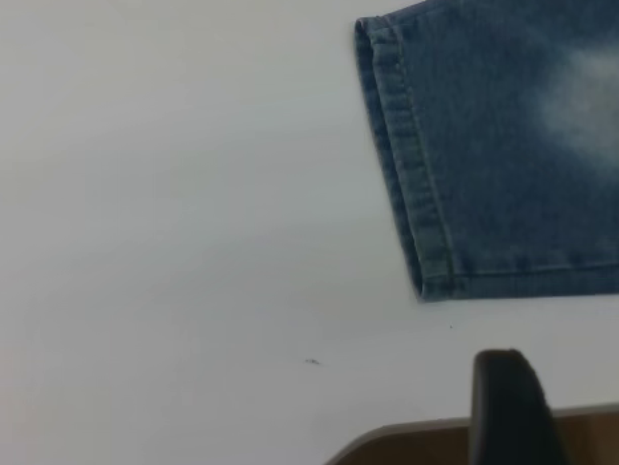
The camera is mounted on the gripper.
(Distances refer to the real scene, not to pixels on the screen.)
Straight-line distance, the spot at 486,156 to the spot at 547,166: 0.03 metres.
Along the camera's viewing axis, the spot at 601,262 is 0.39 metres out.
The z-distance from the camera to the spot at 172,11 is 0.52 metres.
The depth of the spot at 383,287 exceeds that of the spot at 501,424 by 0.30 metres.
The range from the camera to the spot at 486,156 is 0.42 metres.
